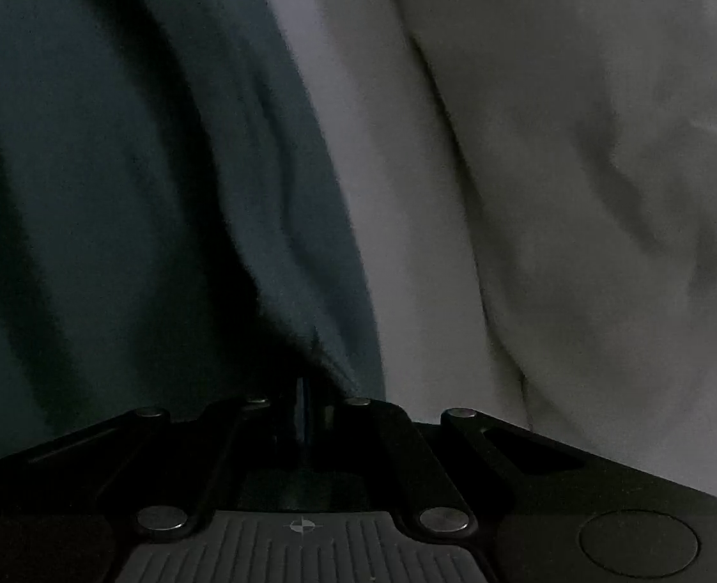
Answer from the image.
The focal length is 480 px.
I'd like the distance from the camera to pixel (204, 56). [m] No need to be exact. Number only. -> 0.14
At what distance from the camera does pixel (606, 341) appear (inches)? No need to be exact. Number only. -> 9
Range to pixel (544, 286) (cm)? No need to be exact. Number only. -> 24
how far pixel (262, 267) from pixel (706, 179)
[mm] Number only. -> 225
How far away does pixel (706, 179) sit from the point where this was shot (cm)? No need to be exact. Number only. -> 20
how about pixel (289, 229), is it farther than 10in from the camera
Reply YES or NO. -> NO.
